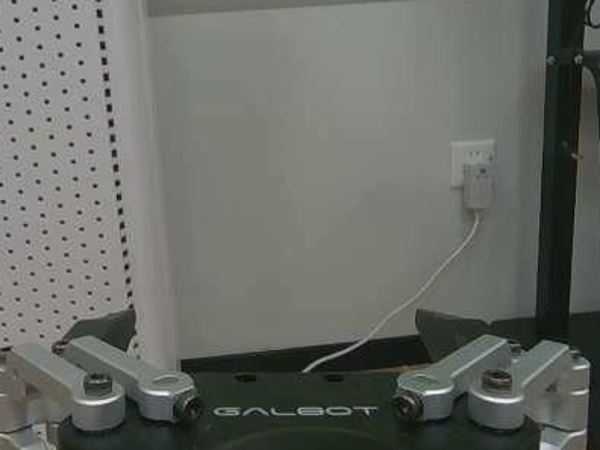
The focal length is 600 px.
- Find the depth of pixel 17,34. No need to be exact.
- 489 mm
- Find the depth of pixel 206,158. No need to be exact.
- 1041 mm
- Find the depth of pixel 537,176. No need to be exact.
- 1161 mm
- Find the depth of pixel 406,256. No need to be exact.
- 1159 mm
- Find the depth of pixel 331,318. No need to be exact.
- 1167 mm
- Find the depth of pixel 520,150. No need to be exact.
- 1141 mm
